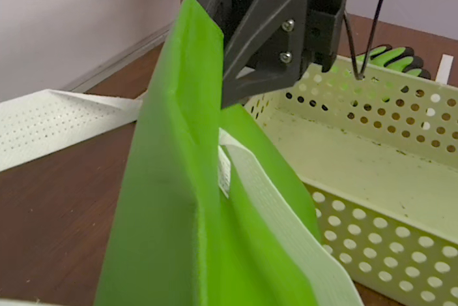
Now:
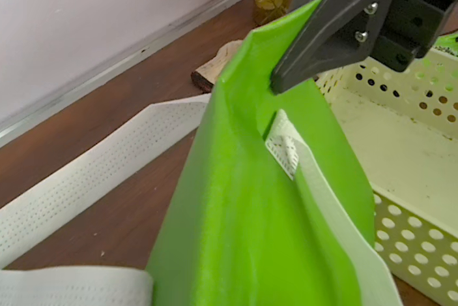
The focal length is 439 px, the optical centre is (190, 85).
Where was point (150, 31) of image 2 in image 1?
[79, 73]
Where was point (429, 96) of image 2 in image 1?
[354, 106]
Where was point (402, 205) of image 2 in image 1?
[345, 198]
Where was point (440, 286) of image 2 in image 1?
[391, 278]
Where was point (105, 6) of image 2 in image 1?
[29, 47]
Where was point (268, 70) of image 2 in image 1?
moved
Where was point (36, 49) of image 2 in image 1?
out of view
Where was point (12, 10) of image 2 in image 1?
out of view
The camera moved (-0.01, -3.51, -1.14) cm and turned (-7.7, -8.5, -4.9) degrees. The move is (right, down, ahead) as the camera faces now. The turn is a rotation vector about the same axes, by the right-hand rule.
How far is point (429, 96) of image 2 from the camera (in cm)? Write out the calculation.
Same point in image 1: (354, 106)
Lens distortion: small
Without the rotation = (354, 106) rotated by (7.7, 8.5, 4.9) degrees = (433, 64)
Disparity in y = 64 - 96 = -32 px
Pixels from centre = 64 - 85 = -21 px
Depth = (focal length * move down - pixels from centre * move ahead) / disparity = (439 * (-3.51) - (-21) * (-1.14)) / (-32) = (-1540.89 - 23.94) / (-32) = -1564.83 / (-32) = 48.9 cm
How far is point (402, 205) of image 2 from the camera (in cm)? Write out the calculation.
Same point in image 1: (345, 198)
Lens distortion: small, but non-square pixels can throw off triangulation
Estimated depth ~ 31.8 cm
